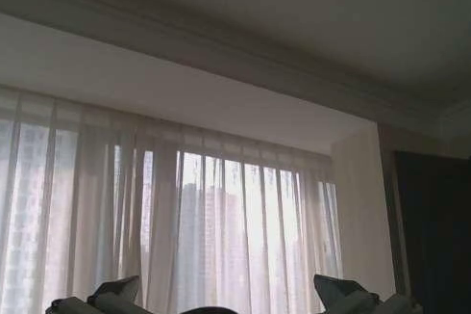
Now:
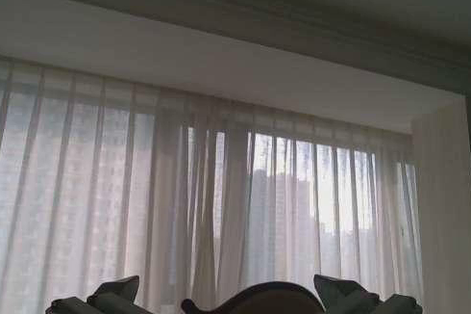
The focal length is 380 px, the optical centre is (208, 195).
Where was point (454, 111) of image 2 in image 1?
[368, 136]
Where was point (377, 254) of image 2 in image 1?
[302, 270]
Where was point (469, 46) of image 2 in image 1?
[379, 77]
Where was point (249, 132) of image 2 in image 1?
[178, 151]
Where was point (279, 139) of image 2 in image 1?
[208, 158]
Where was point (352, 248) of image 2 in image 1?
[279, 265]
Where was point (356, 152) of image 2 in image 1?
[281, 171]
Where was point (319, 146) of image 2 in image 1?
[247, 166]
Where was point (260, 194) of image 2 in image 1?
[190, 213]
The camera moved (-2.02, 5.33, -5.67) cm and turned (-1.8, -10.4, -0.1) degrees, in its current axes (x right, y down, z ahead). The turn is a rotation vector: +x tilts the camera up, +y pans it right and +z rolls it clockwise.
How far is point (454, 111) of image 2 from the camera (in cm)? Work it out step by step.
Match in image 1: (368, 136)
Lens distortion: small
Without the rotation = (368, 136) rotated by (1.8, 10.4, 0.1) degrees = (458, 117)
Shift in y = 117 - 111 = 6 px, too small to triangulate
Depth by eye ≈ 234.6 cm
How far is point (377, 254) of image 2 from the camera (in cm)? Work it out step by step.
Match in image 1: (302, 270)
Lens distortion: small
Without the rotation = (302, 270) rotated by (1.8, 10.4, 0.1) degrees = (379, 262)
Shift in y = 262 - 254 = 8 px, too small to triangulate
Depth by eye ≈ 297.3 cm
